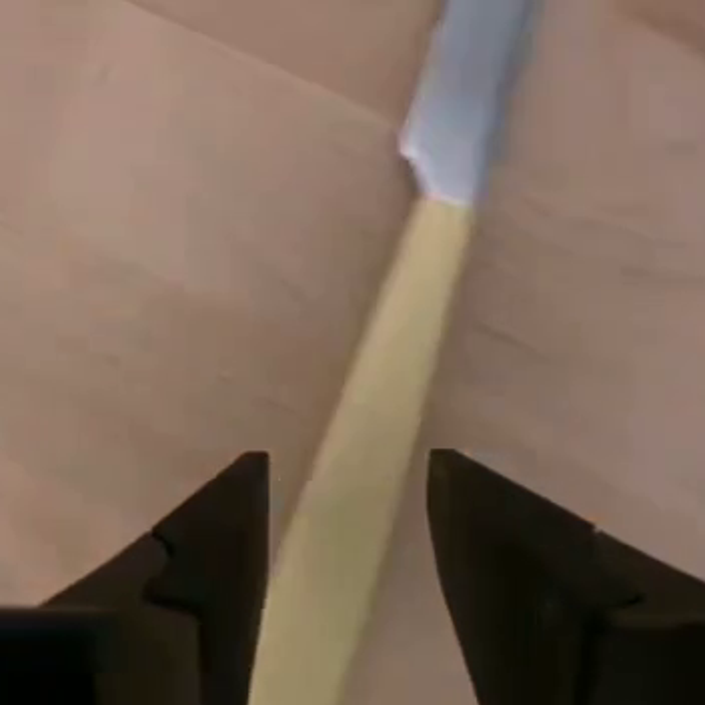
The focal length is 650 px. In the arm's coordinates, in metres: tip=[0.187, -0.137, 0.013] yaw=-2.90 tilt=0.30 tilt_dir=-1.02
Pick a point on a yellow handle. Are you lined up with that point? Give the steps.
Yellow handle: at (385, 381)
Spot straight below the gripper: (346, 447)
Gap right in the picture ≈ 0.008 m
Gap up in the picture ≈ 0.013 m
Picture right, in the arm's axes = (cos(yaw), sin(yaw)) = (cos(-2.90), sin(-2.90)) = (-0.971, -0.239)
Picture up, in the arm's axes = (-sin(yaw), cos(yaw)) = (0.239, -0.971)
Move = gap right × picture right + gap up × picture up = 0.008 × (-0.971, -0.239) + 0.013 × (0.239, -0.971) = (-0.005, -0.015) m
Target = tip + move = (0.187, -0.137) + (-0.005, -0.015) = (0.182, -0.152) m
Distance to move = √((-0.005)² + (-0.015)²) = 0.016 m
Lined up (within 0.02 m)? 0.016 < 0.02, so yes
